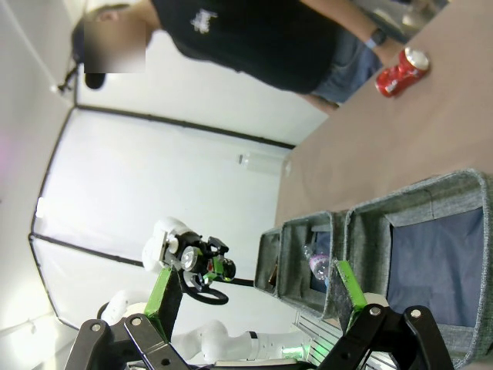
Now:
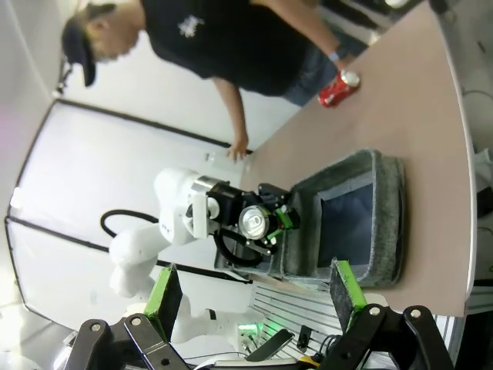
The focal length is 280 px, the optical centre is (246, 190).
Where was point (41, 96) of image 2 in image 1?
[59, 104]
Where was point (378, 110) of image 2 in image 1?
[464, 104]
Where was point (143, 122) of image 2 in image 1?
[169, 123]
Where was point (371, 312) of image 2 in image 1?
on the gripper
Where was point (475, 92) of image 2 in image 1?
out of view
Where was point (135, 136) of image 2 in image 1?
[161, 138]
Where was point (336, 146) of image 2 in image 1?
[405, 150]
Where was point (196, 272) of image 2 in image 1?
[236, 283]
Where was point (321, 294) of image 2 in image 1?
hidden
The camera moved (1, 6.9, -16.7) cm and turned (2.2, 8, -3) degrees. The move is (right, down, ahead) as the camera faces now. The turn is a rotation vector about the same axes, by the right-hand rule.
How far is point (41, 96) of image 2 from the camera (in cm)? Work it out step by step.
In image 1: (59, 104)
Lens distortion: too large to triangulate
Depth by eye ≈ 181.1 cm
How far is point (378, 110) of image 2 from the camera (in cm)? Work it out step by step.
In image 1: (464, 104)
Lens distortion: too large to triangulate
Depth by eye ≈ 53.5 cm
